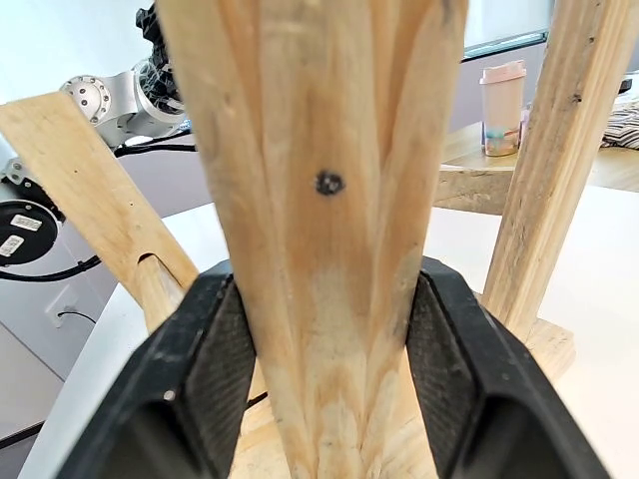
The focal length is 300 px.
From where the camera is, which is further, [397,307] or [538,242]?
[538,242]

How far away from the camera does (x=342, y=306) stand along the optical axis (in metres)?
0.07

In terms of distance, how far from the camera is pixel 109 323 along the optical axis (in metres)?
0.40

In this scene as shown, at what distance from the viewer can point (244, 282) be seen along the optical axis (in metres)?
0.07

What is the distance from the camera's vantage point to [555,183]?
0.370 ft

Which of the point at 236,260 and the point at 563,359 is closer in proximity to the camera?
the point at 236,260

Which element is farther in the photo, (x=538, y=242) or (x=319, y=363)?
(x=538, y=242)

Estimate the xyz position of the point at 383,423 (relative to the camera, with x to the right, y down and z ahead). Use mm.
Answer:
(20, 56, 99)

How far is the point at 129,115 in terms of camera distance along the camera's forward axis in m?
0.32

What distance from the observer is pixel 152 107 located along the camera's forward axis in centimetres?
32.1

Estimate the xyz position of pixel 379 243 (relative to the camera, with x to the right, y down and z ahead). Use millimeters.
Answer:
(12, -2, 63)

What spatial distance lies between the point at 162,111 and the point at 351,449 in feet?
1.19

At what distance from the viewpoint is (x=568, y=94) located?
9.8cm

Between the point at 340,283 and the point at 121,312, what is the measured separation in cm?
46.1

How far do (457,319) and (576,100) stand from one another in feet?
0.30

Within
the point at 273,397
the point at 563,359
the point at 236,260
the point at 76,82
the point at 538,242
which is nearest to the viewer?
the point at 236,260

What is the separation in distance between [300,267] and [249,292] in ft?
0.05

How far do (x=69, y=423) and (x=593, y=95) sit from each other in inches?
16.03

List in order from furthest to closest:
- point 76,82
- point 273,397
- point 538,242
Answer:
1. point 76,82
2. point 538,242
3. point 273,397

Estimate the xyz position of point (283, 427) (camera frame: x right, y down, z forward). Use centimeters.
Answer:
(-1.3, 5.6, 9.6)

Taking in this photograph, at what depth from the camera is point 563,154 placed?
0.11 m

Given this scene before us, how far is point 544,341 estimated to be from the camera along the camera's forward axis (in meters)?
0.19
